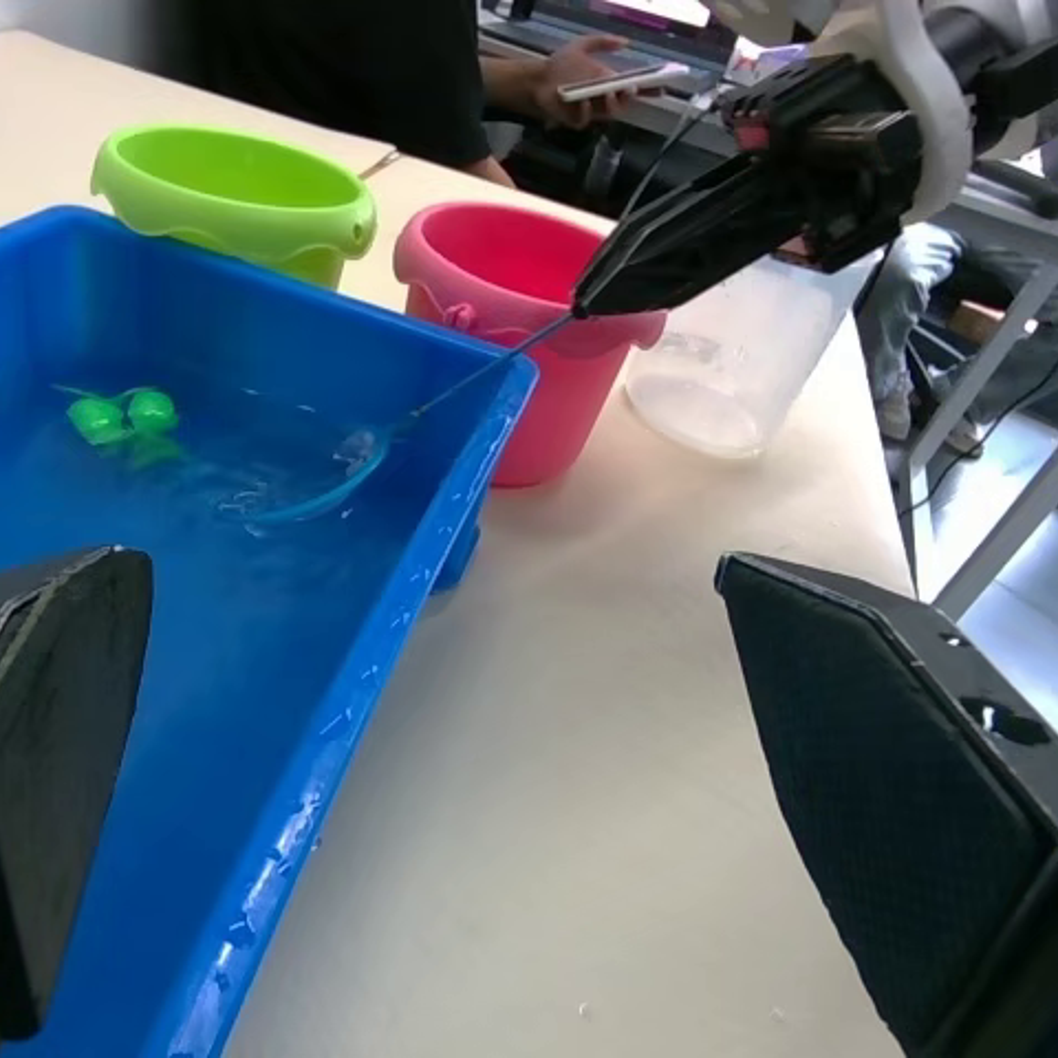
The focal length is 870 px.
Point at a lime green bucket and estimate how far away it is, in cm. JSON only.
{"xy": [311, 225], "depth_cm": 33.6}
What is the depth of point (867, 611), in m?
0.076
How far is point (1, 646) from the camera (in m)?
0.067
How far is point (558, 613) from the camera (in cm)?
32.3
